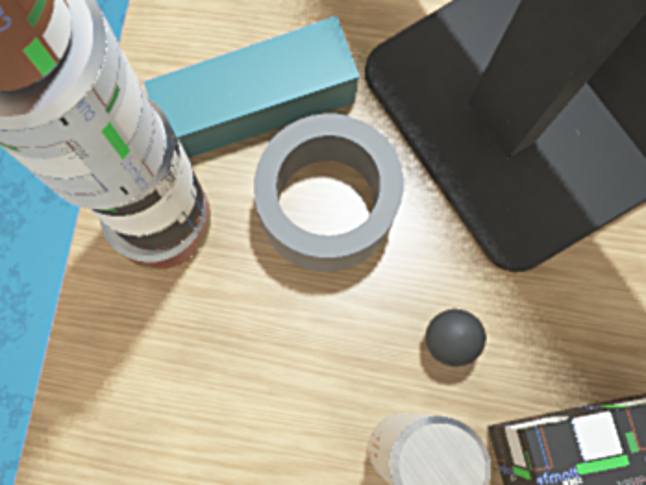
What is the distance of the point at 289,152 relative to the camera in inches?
18.07

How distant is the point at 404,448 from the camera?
0.322 meters

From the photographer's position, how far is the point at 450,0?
1.765ft

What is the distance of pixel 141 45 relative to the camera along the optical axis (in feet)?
1.752

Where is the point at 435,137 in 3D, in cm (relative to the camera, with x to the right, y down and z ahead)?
(8.6, -8.1, 50.4)

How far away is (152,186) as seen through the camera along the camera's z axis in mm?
350

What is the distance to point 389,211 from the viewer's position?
0.448 m

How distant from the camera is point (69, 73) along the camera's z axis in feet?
0.795

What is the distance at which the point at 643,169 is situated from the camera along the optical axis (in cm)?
50.0

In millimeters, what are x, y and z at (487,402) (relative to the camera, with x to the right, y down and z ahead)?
(122, 121, 460)

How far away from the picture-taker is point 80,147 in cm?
26.8
